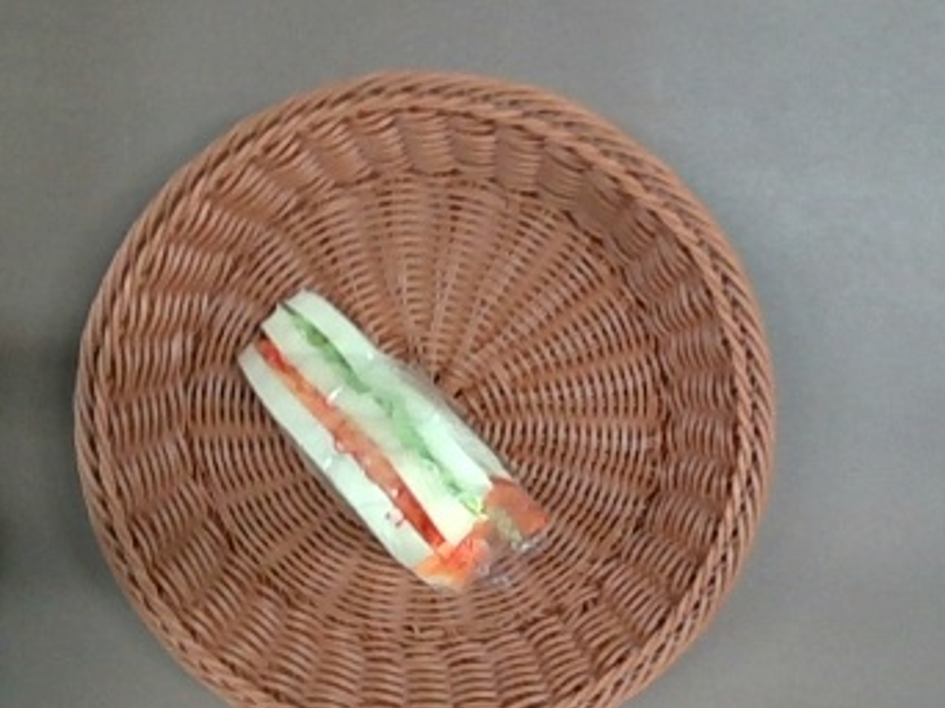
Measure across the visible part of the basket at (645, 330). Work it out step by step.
Physical size ≈ 29.1 cm
Edges: (75, 418), (772, 418)
Apparent size = 772 - 75 = 697 px
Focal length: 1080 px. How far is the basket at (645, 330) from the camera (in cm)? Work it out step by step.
Depth = focal length × physical size / apparent size = 1080 × 29.1 / 697 = 45.1 cm
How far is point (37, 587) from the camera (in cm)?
52.0
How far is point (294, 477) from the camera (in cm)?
49.4
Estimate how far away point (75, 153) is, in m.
0.487
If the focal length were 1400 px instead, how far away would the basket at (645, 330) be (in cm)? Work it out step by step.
Depth = focal length × physical size / apparent size = 1400 × 29.1 / 697 = 58.5 cm
